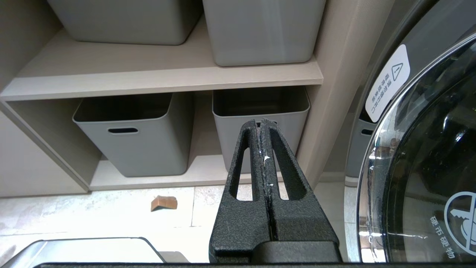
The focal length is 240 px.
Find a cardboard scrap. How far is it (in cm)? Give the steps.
Location: (162, 202)
Edges: (151, 204), (177, 201)
Apparent size = √((177 - 151)² + (204 - 201)²) = 26 px
True size ≈ 8.8 cm
Distance = focal length · true size / apparent size = 240 · 8.8 / 26 = 81.2 cm
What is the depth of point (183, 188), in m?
0.851
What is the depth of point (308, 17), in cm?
46.2
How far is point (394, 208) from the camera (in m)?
0.321
